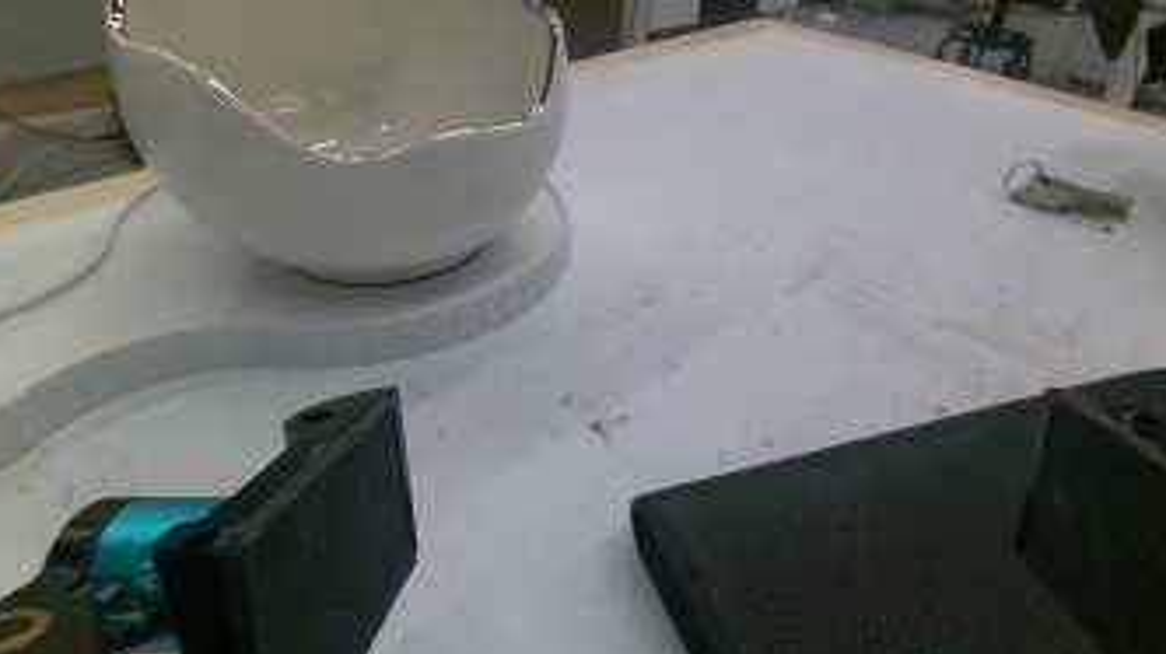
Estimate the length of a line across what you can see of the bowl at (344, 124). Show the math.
Real size ≈ 12.4 cm
Edge pixels: (134, 141), (558, 141)
Size in the image = 558 − 134 = 424 px
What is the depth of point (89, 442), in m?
0.213
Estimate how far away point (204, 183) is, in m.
0.216
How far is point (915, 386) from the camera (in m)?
0.263
